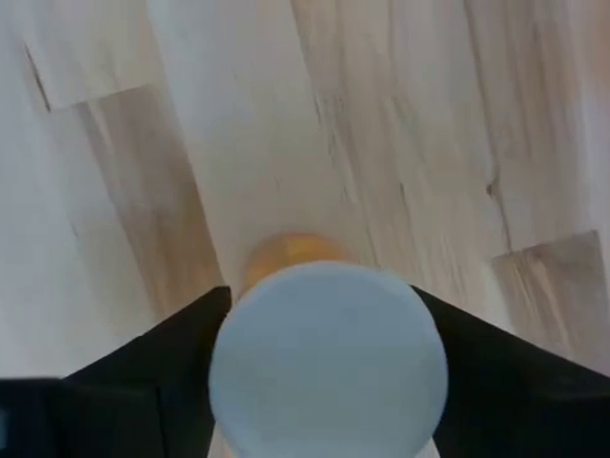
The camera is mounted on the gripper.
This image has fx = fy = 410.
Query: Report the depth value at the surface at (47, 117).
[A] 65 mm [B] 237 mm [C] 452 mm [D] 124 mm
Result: D
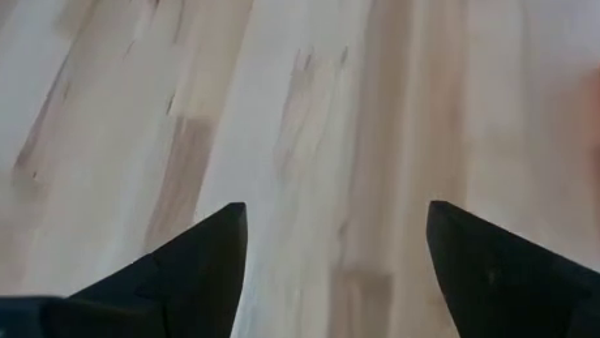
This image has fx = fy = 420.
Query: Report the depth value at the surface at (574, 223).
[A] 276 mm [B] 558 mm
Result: A
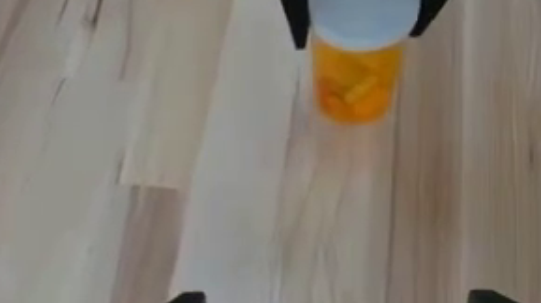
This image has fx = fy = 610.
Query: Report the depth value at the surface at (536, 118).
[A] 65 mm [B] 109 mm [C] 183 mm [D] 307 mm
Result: D
